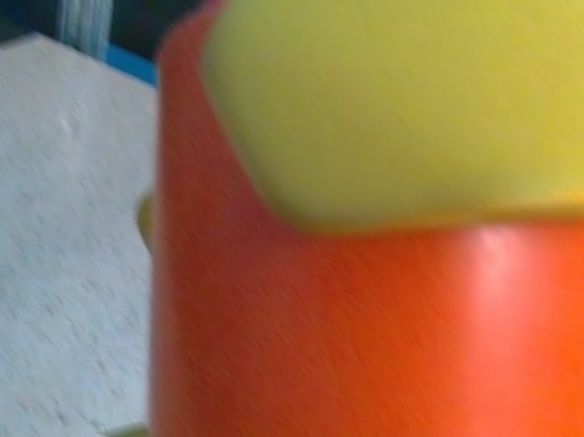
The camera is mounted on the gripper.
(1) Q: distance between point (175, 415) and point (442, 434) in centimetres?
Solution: 3 cm
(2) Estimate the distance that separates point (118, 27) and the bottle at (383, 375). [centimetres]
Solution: 80 cm
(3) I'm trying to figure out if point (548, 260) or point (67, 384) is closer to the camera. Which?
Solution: point (548, 260)
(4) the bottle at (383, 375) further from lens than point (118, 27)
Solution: no
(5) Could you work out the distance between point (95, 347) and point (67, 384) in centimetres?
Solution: 3 cm
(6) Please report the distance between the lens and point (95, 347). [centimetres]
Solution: 43 cm
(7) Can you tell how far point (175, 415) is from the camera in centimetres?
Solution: 7 cm
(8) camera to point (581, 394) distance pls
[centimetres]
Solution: 6 cm
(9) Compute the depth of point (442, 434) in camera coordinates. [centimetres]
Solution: 6 cm
